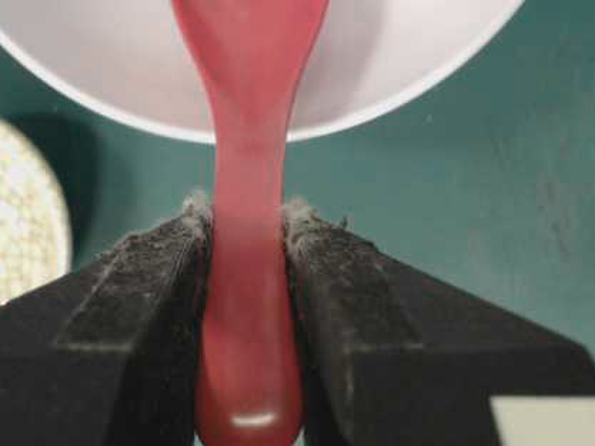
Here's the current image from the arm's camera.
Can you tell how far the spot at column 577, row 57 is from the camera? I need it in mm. 271 mm
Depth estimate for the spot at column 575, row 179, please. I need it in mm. 283 mm
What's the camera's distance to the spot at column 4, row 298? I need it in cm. 30.0 cm
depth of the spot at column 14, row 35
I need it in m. 0.212 m
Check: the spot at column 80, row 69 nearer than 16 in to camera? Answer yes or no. Yes
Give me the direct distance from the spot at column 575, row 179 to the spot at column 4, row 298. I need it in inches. 7.2 in
